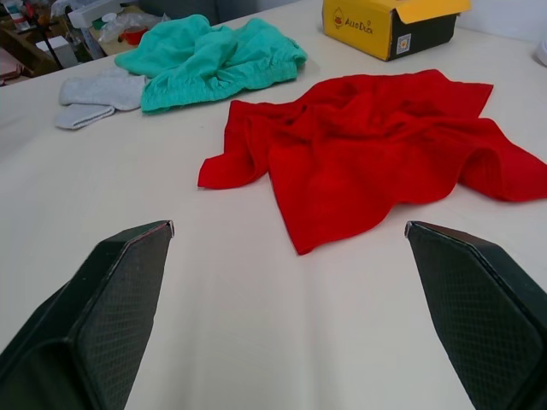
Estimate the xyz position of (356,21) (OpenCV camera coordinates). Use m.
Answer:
(0.140, -0.304, 0.559)

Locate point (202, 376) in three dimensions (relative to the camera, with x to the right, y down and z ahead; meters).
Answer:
(-0.043, 0.105, 0.200)

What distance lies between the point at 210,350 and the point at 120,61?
608mm

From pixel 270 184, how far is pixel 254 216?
0.158ft

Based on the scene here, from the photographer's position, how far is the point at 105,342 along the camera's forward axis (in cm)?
6.2

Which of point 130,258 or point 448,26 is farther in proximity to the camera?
point 448,26

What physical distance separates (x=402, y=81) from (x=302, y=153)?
0.185 meters

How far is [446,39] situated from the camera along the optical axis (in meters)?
0.544

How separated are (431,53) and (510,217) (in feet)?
1.199

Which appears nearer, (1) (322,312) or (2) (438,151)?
(1) (322,312)

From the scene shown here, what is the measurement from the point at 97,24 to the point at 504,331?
1.550m

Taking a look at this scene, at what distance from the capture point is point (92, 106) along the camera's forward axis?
0.523m

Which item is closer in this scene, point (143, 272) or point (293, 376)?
point (143, 272)

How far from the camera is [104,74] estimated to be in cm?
59.1

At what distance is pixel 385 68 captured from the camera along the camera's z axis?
49.9 centimetres

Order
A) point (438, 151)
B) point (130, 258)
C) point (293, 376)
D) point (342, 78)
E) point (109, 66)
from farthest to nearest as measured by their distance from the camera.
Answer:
point (109, 66) → point (342, 78) → point (438, 151) → point (293, 376) → point (130, 258)

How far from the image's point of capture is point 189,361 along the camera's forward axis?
20.8 cm

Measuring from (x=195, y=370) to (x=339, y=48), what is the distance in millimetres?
568

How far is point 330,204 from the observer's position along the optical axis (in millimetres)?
293

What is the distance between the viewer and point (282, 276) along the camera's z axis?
9.82 inches

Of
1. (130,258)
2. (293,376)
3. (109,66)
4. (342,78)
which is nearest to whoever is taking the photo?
(130,258)

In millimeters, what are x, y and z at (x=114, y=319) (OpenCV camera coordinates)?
(-31, 23, 65)

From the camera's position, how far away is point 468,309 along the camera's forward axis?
0.071m
